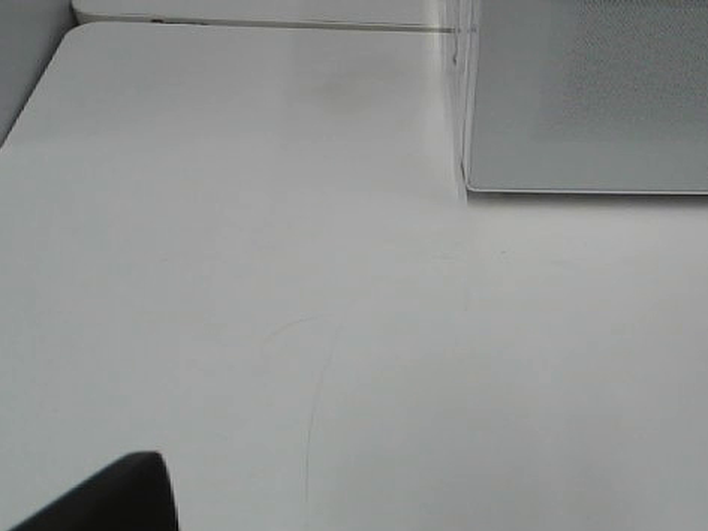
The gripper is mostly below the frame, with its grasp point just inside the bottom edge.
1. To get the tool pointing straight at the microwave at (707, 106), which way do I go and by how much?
167 millimetres right / 33 millimetres up
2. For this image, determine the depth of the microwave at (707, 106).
494 millimetres
